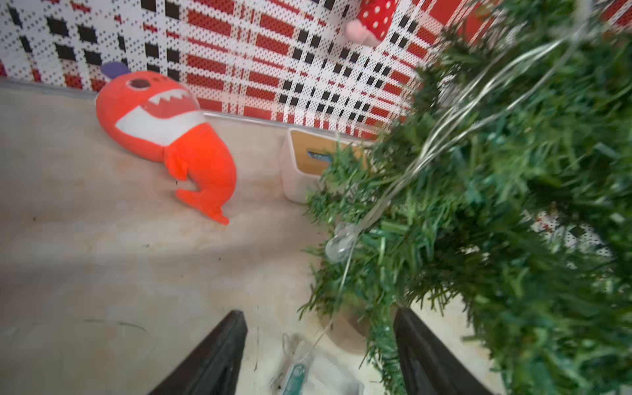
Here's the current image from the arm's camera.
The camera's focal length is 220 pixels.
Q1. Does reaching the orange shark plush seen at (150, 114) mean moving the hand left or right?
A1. Left

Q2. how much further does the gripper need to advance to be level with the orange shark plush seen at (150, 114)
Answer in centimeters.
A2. 21.0 centimeters

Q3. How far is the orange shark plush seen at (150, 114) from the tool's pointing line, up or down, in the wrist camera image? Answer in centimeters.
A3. Up 5.0 centimeters

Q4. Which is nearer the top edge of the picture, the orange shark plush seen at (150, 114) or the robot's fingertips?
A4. The orange shark plush seen at (150, 114)

